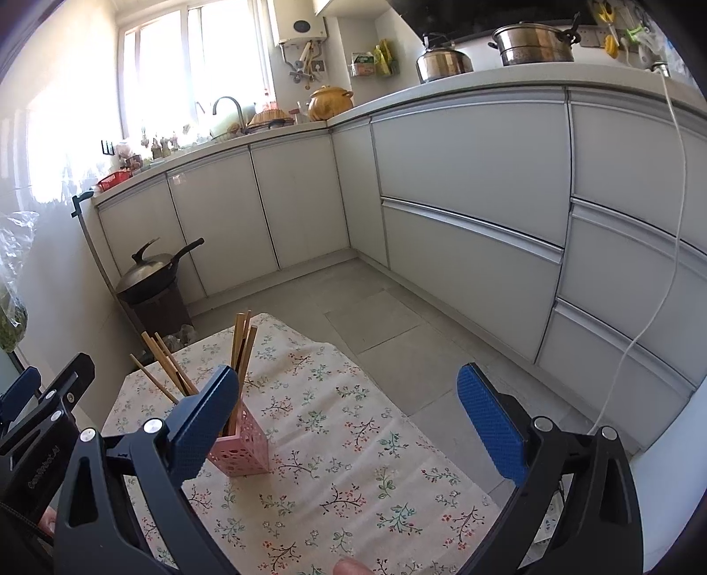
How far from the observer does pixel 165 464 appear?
0.05 meters

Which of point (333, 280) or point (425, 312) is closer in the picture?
point (425, 312)

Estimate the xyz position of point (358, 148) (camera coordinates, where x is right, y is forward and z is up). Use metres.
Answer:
(0.037, 1.021, 0.595)

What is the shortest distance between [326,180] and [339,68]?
2.853 feet

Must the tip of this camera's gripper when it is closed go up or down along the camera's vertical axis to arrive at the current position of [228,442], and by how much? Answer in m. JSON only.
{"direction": "down", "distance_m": 0.140}

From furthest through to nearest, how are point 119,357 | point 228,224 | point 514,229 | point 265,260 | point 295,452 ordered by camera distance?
1. point 265,260
2. point 228,224
3. point 119,357
4. point 514,229
5. point 295,452

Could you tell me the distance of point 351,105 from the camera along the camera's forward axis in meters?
1.09

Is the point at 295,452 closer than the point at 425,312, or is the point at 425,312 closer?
the point at 295,452

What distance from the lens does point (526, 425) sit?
0.214ft

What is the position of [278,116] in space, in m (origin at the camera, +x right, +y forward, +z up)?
(-0.373, 1.189, 0.928)

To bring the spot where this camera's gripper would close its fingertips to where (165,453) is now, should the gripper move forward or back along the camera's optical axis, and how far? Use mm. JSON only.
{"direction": "back", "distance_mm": 73}

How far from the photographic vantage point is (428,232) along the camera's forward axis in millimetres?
839

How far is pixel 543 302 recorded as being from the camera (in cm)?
51.0

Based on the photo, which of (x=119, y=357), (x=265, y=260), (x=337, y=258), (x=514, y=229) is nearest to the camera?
(x=514, y=229)

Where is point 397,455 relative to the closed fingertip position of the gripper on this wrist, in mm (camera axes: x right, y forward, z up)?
(64, 184, -182)

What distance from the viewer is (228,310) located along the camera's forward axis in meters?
1.28

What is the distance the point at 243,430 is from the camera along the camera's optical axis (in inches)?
11.20

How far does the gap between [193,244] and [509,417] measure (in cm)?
99.7

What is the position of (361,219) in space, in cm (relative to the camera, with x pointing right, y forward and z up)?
(5.8, 124.0, 34.1)

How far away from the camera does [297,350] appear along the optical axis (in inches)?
20.95

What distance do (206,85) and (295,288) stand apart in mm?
1520

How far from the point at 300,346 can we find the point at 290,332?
0.230ft

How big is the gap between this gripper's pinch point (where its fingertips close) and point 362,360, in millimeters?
752

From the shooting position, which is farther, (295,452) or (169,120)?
(169,120)

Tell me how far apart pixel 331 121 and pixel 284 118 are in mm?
312

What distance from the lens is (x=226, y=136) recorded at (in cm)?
128.3

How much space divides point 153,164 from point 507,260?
72.40 inches
